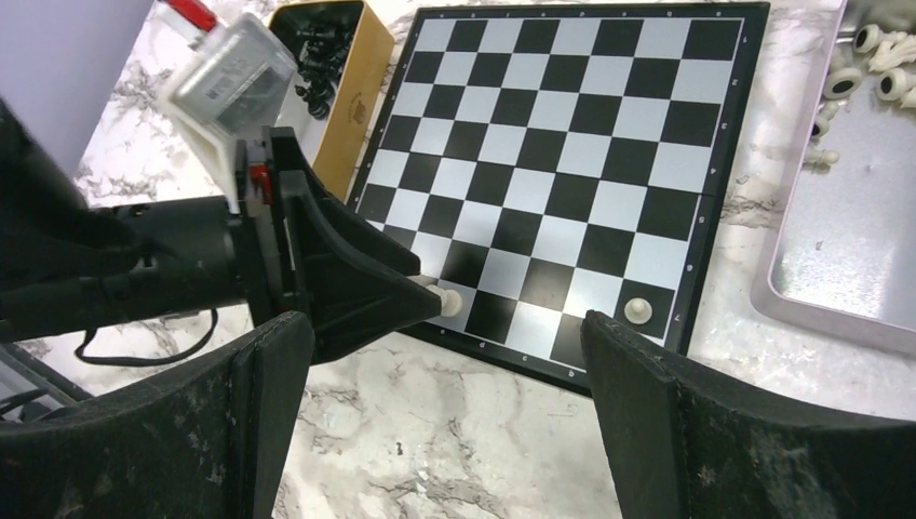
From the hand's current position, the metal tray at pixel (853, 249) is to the right.
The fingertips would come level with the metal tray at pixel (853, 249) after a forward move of 10 centimeters.
